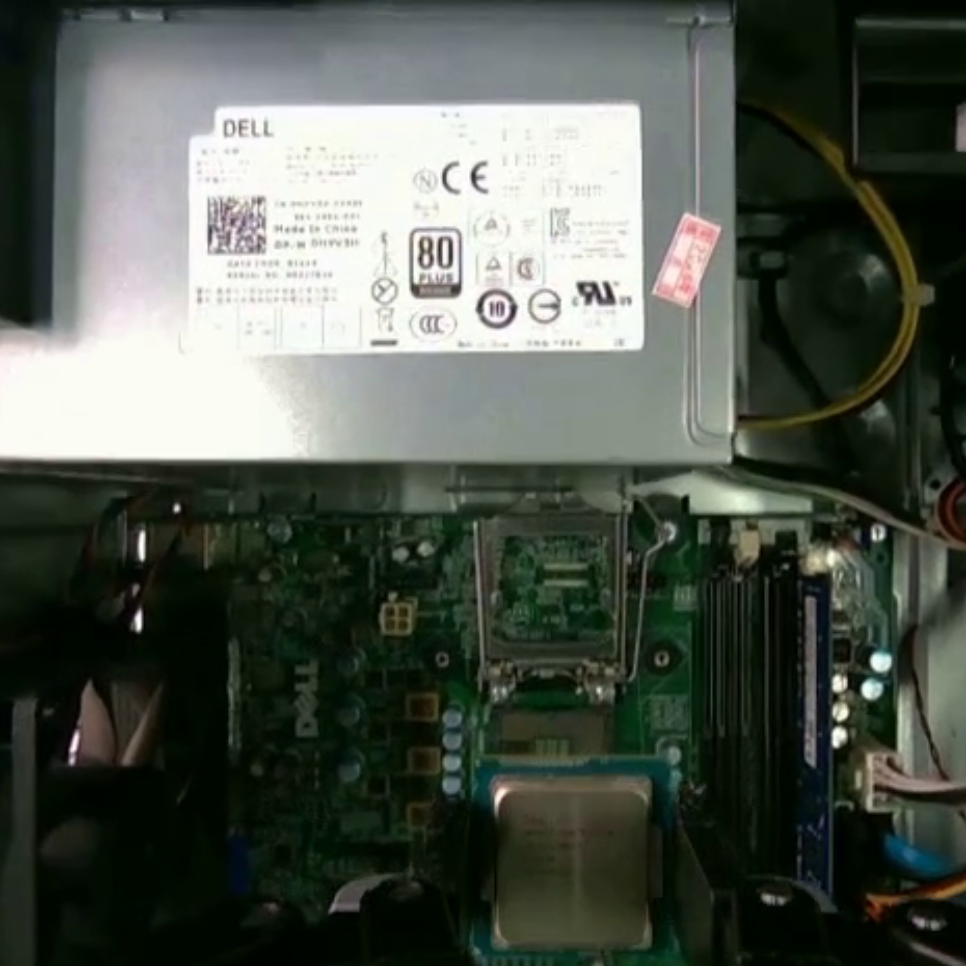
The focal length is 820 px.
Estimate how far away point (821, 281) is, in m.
0.295
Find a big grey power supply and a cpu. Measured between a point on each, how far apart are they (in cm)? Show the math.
Big grey power supply: pixel (362, 250), depth ≈ 14.0 cm
Cpu: pixel (572, 856), depth ≈ 15.1 cm
Difference in the image plane ≈ 11.4 cm
Depth difference = 15.1 - 14.0 = 1.1 cm
Straight-line distance = √(difference in the image plane² + depth difference²) = √(11.4² + 1.1²) = 11.5 cm
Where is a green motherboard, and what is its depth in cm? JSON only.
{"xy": [341, 688], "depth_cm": 28.1}
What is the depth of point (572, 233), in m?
0.140
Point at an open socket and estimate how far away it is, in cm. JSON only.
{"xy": [551, 584], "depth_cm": 28.2}
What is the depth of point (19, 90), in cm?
13.6
